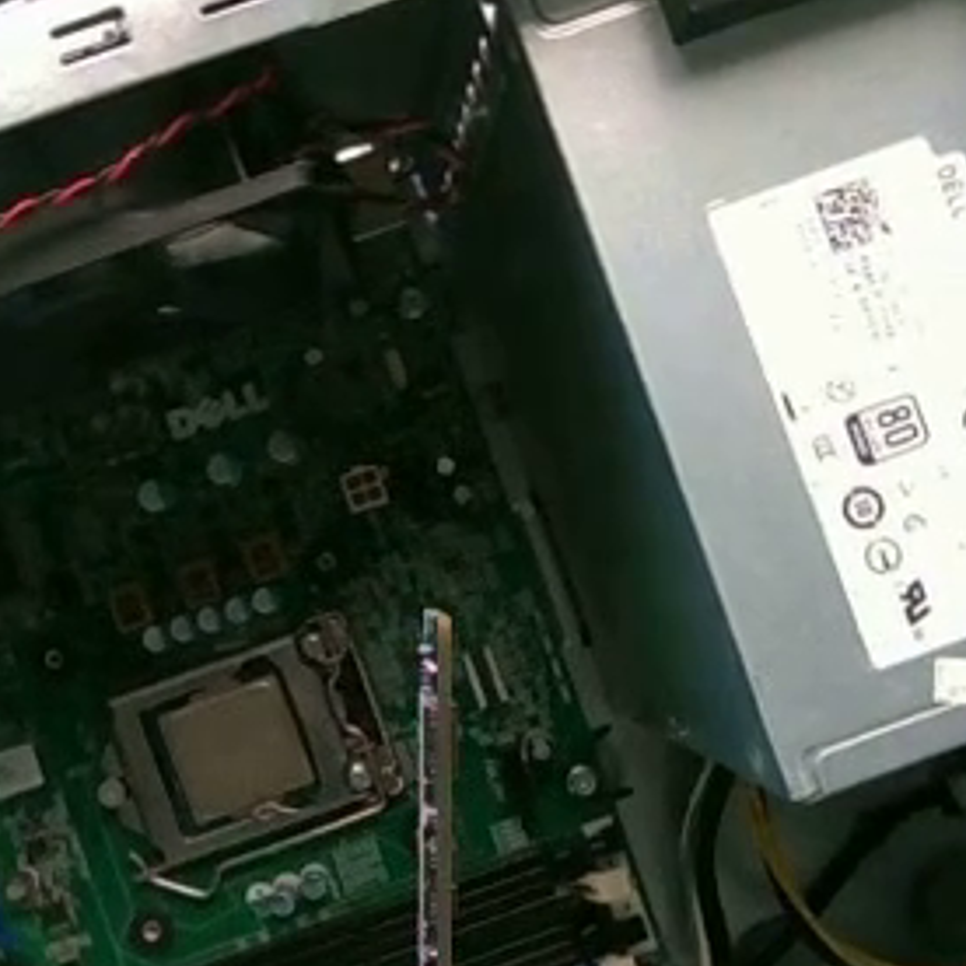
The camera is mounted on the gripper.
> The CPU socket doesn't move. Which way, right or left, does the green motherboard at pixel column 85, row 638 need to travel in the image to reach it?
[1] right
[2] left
1
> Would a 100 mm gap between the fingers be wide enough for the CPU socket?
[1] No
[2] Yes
2
